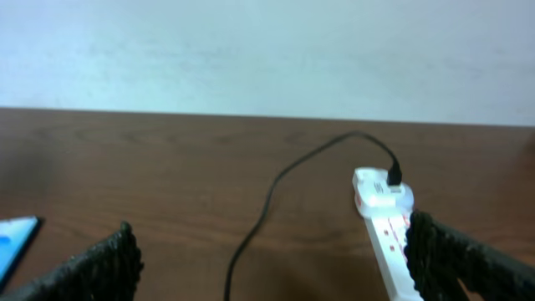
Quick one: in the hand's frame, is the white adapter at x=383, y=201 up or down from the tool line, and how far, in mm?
129 millimetres down

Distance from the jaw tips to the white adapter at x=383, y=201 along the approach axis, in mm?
211 millimetres

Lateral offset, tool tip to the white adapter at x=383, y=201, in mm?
147 millimetres to the right

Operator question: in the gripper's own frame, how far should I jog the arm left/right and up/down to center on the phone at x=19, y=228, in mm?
327 millimetres to the left, then 173 millimetres down

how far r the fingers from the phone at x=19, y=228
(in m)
0.424 metres

